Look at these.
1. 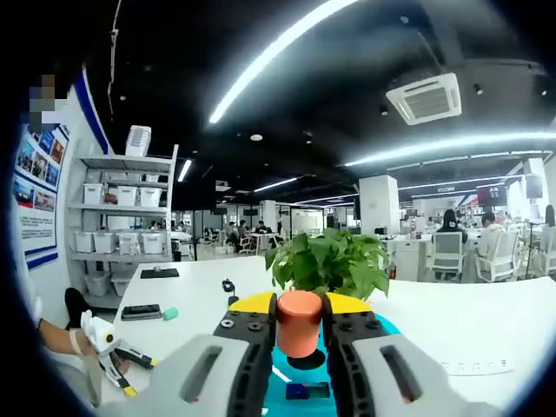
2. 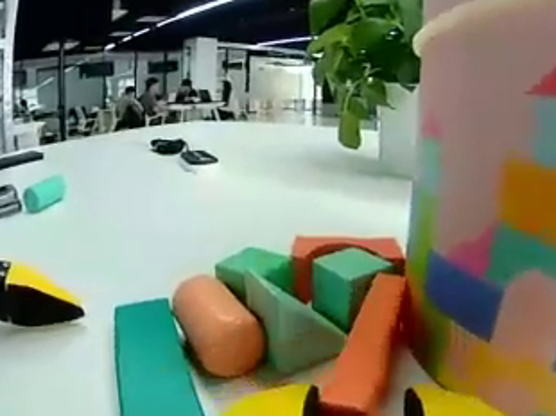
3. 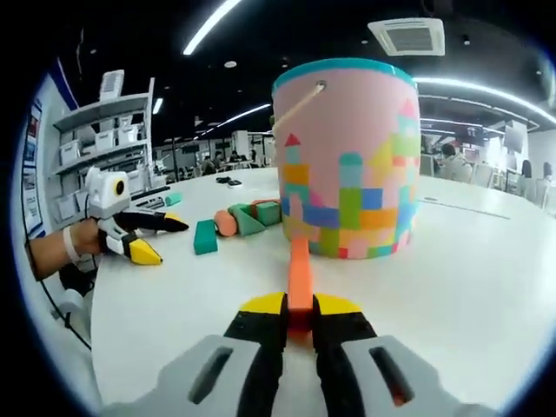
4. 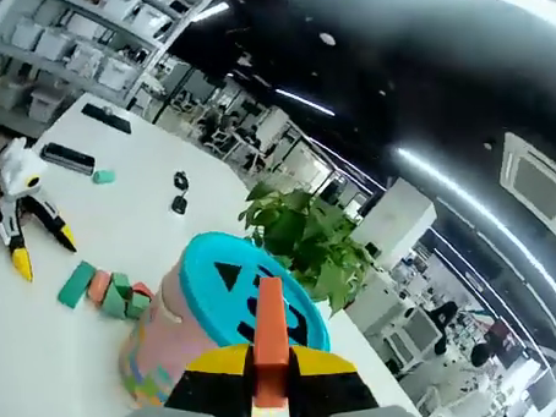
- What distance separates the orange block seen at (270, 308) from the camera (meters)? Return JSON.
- {"value_m": 0.13}
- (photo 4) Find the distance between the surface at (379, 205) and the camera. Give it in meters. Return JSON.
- {"value_m": 5.82}
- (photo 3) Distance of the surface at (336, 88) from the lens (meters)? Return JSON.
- {"value_m": 0.13}
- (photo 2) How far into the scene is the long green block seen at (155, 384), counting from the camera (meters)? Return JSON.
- {"value_m": 0.12}
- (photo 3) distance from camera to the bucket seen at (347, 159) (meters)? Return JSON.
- {"value_m": 0.15}
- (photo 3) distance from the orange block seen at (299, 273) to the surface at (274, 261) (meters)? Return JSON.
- {"value_m": 0.06}
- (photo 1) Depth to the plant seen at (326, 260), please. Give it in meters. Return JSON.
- {"value_m": 0.43}
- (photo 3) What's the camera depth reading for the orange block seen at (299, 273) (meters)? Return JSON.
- {"value_m": 0.13}
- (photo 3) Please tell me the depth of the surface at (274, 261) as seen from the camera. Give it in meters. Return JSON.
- {"value_m": 0.18}
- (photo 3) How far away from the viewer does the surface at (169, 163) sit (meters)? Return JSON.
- {"value_m": 4.73}
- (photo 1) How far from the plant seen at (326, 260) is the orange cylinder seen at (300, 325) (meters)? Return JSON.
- {"value_m": 0.35}
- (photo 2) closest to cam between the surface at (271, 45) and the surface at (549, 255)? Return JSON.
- {"value": "surface at (549, 255)"}
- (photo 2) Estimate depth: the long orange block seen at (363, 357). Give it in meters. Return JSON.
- {"value_m": 0.11}
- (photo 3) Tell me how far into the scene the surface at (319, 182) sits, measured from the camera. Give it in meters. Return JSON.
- {"value_m": 0.17}
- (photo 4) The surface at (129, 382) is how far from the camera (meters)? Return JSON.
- {"value_m": 0.22}
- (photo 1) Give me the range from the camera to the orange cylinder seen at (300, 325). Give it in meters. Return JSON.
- {"value_m": 0.09}
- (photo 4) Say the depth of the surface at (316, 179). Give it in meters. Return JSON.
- {"value_m": 5.93}
